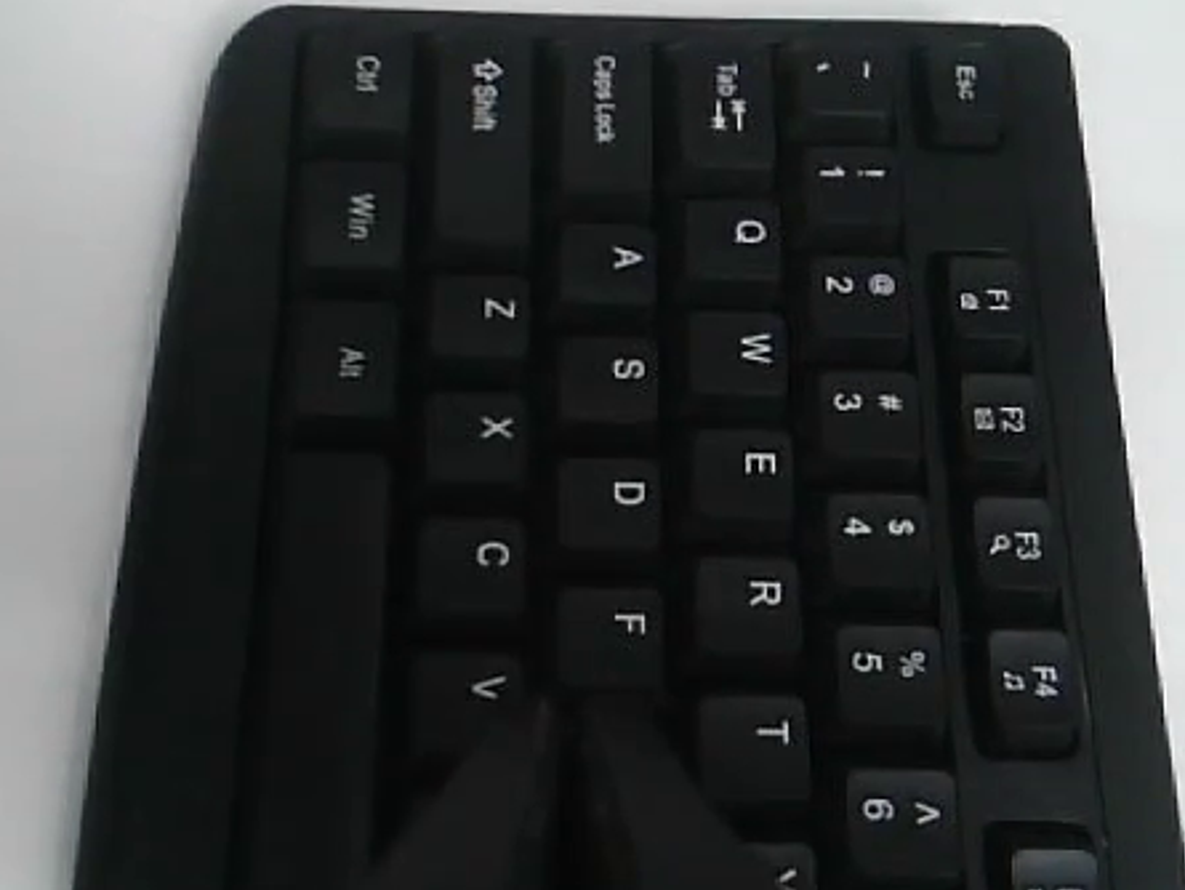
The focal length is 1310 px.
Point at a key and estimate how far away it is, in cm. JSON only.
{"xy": [483, 75], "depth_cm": 20.7}
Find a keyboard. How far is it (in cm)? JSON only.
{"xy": [667, 350], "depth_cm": 19.5}
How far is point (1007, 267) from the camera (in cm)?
19.9
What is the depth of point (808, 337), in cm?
19.4
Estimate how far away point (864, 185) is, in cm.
20.2
